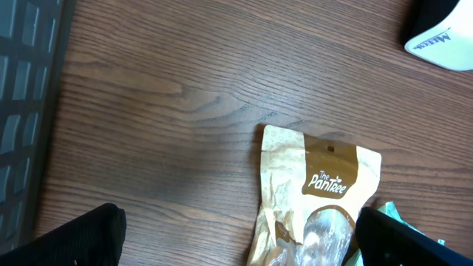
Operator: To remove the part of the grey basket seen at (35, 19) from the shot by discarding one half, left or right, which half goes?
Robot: Left
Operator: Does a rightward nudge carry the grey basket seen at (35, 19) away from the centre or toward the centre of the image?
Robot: Toward the centre
